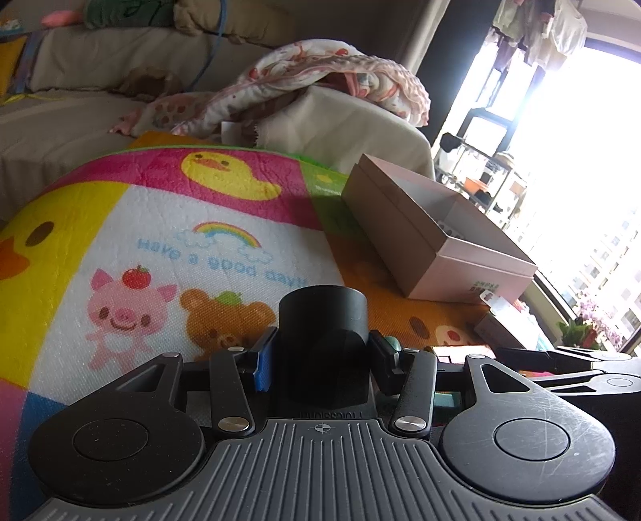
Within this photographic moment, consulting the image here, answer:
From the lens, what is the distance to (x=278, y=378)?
0.383ft

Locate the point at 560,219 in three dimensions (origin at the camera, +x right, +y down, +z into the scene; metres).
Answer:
(1.917, -0.361, 1.811)

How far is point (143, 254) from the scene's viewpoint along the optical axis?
0.17m

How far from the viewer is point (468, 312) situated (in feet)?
0.92

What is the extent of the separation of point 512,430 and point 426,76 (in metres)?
1.14

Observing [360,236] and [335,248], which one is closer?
[335,248]

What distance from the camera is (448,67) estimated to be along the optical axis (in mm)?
867

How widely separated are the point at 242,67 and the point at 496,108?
2.58m

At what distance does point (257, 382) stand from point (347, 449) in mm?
44

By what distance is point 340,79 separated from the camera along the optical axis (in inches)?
18.21

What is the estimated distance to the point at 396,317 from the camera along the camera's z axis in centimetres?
22.9

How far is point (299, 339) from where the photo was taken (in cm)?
11.9

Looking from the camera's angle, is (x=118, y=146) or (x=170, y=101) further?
(x=170, y=101)

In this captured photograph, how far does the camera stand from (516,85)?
1986 mm

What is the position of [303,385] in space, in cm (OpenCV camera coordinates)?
(-0.7, 4.8, 11.2)

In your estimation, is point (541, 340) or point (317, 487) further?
point (541, 340)

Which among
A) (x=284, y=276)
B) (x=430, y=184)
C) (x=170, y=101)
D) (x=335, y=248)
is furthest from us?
(x=170, y=101)

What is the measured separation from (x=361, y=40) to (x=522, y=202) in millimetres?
1742

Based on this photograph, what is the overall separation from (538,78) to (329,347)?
2814mm

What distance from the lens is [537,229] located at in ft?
6.65

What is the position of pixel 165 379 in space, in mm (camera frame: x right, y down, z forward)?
(-45, 33, 73)

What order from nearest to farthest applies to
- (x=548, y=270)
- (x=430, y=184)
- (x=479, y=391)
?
(x=479, y=391) < (x=430, y=184) < (x=548, y=270)

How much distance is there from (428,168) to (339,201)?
0.837ft
